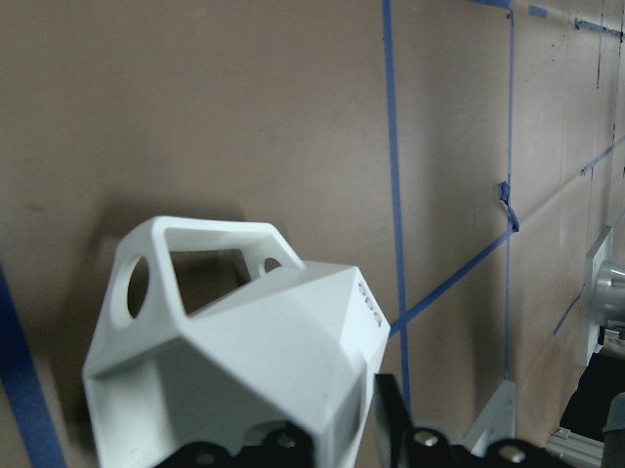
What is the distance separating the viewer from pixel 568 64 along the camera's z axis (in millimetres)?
645

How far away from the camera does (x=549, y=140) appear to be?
2.000 feet

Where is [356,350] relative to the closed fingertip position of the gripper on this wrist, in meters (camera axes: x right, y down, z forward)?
(0.003, -0.014, 0.009)

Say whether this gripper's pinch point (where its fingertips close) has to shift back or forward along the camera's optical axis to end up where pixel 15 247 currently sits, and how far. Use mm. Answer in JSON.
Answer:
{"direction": "back", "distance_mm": 19}

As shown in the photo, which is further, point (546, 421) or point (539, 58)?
point (546, 421)

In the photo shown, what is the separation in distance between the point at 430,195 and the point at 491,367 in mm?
271

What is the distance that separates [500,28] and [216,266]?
0.38 meters

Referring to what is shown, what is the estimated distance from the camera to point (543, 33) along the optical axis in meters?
0.54

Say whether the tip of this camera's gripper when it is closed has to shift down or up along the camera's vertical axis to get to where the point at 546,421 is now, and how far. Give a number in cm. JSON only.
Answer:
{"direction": "down", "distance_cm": 27.3}

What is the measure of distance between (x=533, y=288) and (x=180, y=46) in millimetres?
591

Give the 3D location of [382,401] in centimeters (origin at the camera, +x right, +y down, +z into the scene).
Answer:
(2.0, 5.2, 14.0)

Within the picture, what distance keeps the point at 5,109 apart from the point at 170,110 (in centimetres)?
5.7

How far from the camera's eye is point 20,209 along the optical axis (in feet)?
0.47

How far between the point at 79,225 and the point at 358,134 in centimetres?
17.1

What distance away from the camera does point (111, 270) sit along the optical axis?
0.17m

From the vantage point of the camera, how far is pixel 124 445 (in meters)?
0.16

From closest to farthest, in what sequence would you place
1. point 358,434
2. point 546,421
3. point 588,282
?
point 358,434, point 546,421, point 588,282

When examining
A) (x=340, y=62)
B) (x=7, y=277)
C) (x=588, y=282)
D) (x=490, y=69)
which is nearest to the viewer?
(x=7, y=277)

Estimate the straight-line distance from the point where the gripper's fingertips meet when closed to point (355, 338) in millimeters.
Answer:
22

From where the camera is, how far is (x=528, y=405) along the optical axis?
2.219 ft

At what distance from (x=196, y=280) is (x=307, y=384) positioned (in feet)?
0.26

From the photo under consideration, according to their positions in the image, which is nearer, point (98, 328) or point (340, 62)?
point (98, 328)

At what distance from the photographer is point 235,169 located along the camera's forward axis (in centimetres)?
20.6

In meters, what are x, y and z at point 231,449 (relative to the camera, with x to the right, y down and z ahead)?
(-0.031, 0.079, 0.164)

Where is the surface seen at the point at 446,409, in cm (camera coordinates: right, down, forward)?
(12.4, 16.9, 43.0)

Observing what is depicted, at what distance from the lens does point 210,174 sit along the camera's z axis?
0.20m

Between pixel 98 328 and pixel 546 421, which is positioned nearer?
pixel 98 328
